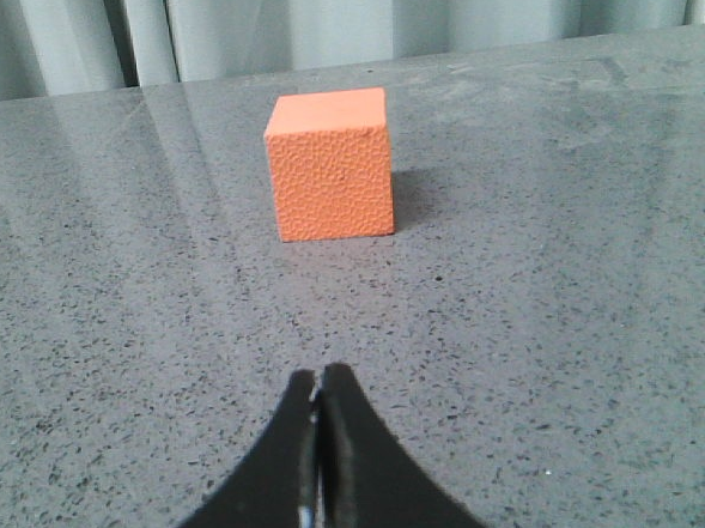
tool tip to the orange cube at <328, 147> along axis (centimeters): 18
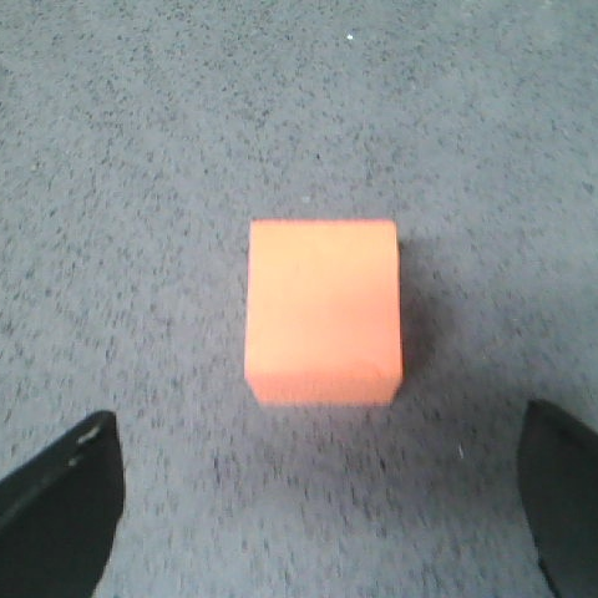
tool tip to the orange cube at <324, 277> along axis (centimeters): 13
